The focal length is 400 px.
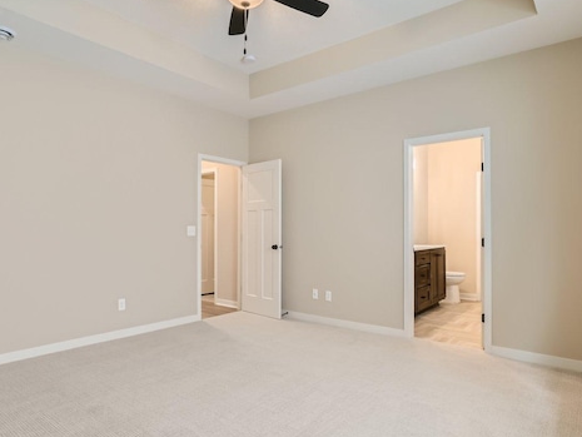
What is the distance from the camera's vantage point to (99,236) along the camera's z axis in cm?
395

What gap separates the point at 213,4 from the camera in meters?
3.28

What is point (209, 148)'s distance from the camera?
5041mm

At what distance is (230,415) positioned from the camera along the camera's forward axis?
2.35 m

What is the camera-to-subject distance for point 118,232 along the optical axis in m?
4.09

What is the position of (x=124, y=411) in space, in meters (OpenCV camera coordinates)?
(-1.02, 1.19, 2.38)

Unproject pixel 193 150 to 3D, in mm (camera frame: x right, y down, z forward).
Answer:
(-1200, -823, 4847)

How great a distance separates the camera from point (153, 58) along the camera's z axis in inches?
148

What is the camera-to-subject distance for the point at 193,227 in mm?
4788

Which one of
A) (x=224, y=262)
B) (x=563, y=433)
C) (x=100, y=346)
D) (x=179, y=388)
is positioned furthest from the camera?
(x=224, y=262)

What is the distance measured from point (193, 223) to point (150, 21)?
7.23ft

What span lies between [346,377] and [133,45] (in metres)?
3.37

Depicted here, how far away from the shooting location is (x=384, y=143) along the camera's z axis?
4337 millimetres

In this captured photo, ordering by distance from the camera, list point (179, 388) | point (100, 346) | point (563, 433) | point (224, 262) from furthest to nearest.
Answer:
point (224, 262)
point (100, 346)
point (179, 388)
point (563, 433)

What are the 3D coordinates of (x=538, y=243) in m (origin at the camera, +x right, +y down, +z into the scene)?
(2.08, 0.21, 3.39)

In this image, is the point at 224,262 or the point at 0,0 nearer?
the point at 0,0

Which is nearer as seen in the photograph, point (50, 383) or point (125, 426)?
point (125, 426)

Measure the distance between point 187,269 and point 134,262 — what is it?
67 centimetres

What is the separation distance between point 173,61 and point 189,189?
147 cm

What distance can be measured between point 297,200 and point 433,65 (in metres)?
2.16

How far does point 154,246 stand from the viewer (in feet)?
14.5

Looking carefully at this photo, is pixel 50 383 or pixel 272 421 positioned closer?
pixel 272 421

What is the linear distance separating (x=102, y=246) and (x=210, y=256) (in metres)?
3.37
